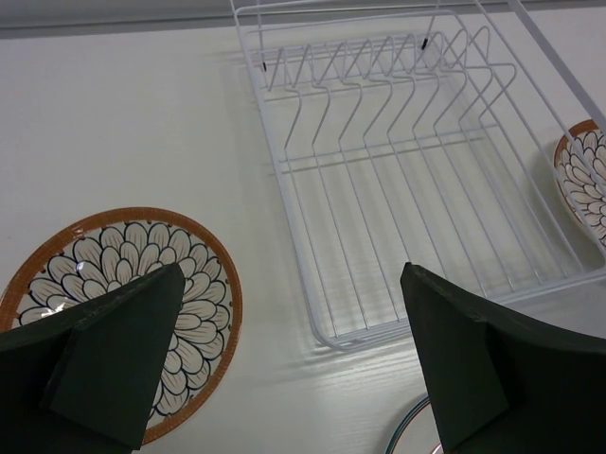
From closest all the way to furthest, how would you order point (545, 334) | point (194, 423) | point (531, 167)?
point (545, 334) < point (194, 423) < point (531, 167)

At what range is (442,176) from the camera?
0.438 meters

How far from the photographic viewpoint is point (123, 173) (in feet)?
1.352

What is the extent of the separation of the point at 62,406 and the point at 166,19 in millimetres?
595

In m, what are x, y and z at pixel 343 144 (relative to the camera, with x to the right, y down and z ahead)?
(0.044, -0.101, 0.450)

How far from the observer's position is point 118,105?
455 mm

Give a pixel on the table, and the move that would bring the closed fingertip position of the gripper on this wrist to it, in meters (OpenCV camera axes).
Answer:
(292, 274), offset (-0.008, 0.029, 0.224)

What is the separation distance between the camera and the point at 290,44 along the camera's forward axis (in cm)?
52.3

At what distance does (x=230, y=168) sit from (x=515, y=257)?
1.079ft

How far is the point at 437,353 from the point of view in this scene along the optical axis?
0.360 ft

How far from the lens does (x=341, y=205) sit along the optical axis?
1.350ft

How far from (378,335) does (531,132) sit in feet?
0.987

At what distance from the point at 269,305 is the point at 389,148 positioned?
238 millimetres

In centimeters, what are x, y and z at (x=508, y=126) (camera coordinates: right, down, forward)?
(26.4, -13.2, 48.0)

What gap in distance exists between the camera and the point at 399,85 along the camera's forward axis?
0.499 m

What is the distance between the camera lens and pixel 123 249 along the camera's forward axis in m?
0.360

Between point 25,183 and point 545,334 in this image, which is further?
point 25,183

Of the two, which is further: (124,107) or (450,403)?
(124,107)
